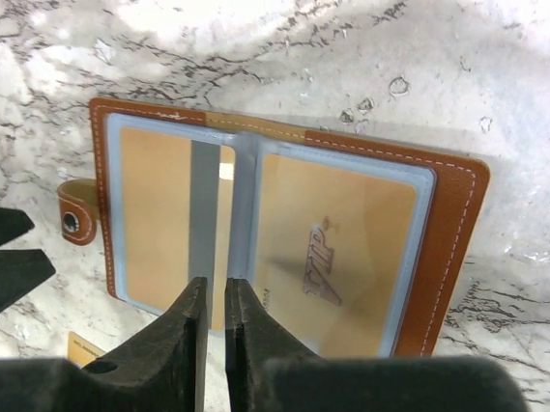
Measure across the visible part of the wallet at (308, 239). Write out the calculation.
Physical size: about 16.9 cm
Edges: (59, 191), (459, 269)
Size in pixels = sqrt((459 - 59)^2 + (269 - 191)^2) = 408 px
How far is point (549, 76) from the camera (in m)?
0.116
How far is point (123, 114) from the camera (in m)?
0.178
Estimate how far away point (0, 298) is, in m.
0.163
